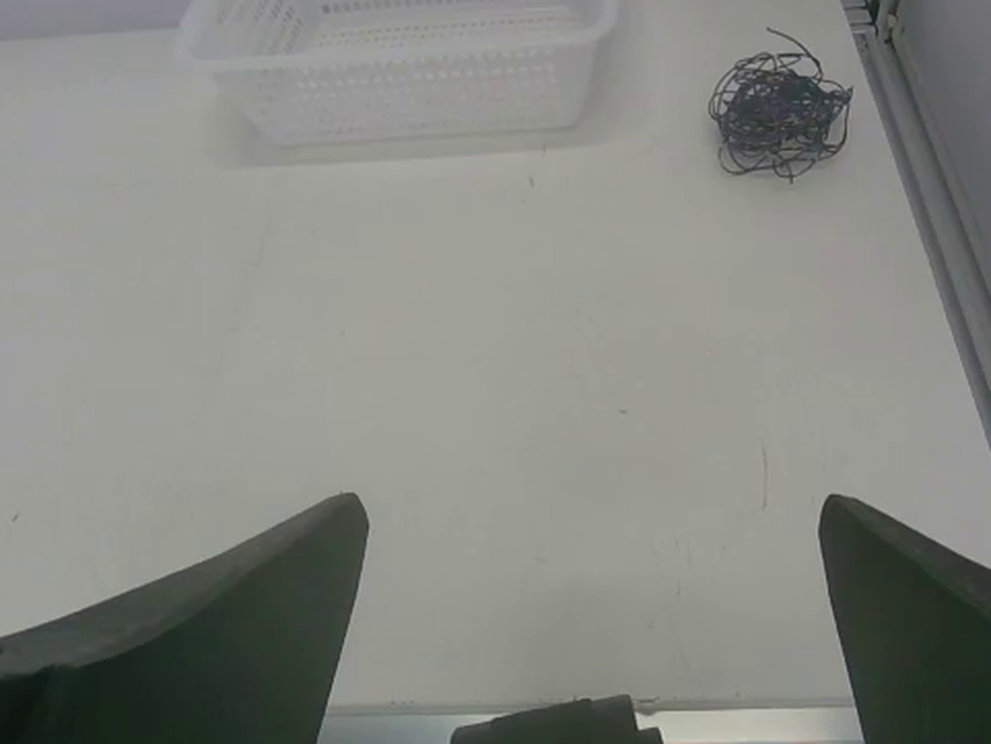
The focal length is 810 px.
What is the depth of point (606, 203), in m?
0.66
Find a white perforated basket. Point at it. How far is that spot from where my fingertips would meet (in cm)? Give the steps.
Where the fingertips would meet: pixel (585, 502), depth ≈ 14.9 cm
White perforated basket: pixel (349, 25), depth ≈ 83.0 cm
Ahead = object depth - fingertip depth = 83.0 - 14.9 = 68.1 cm
Right of the fingertips ≈ -25.1 cm
Down from the fingertips ≈ -41.1 cm
Straight-line distance = sqrt(ahead^2 + right^2 + down^2) = sqrt(68.1^2 + (-25.1)^2 + (-41.1)^2) = 83.4 cm
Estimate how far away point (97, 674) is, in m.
0.07
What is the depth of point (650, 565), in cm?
47.4
